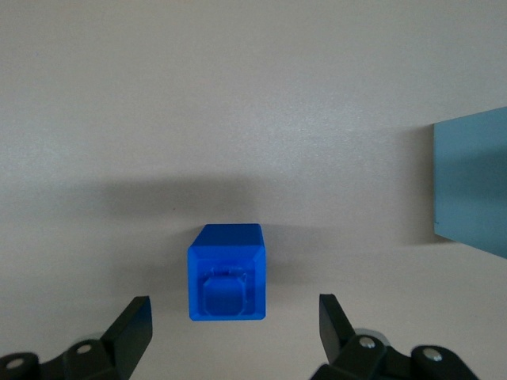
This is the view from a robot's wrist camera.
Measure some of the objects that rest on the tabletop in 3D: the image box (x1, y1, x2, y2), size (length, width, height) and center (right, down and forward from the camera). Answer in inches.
- blue plastic block: [188, 224, 266, 321]; [1.8, 1.8, 2.9]; [-0.6, 2.0, 8.3] in

